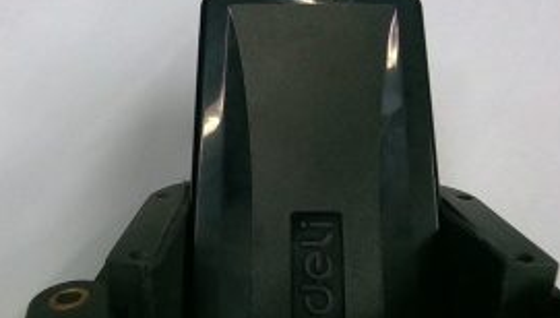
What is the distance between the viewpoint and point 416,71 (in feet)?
0.292

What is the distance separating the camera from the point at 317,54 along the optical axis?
9.0cm

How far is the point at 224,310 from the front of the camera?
0.072 m

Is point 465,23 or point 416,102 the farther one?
point 465,23

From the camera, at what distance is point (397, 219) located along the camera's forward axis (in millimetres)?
79

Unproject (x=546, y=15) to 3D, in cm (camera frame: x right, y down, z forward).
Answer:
(10.2, -5.4, 17.6)

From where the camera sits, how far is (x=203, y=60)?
0.291 ft

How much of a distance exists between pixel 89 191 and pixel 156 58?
0.172ft

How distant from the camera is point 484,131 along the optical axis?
0.155 m

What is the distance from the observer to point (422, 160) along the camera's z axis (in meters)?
0.083

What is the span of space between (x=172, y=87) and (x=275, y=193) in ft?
0.294

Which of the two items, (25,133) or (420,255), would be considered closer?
(420,255)

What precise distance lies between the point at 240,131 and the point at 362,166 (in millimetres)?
23

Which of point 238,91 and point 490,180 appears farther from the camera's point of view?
point 490,180

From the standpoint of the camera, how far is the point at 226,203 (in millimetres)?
79

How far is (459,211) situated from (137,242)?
5.5 cm

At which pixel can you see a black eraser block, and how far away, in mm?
[317, 219], 78 mm

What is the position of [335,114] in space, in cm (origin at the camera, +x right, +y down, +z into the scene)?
(1.0, -0.8, 8.6)
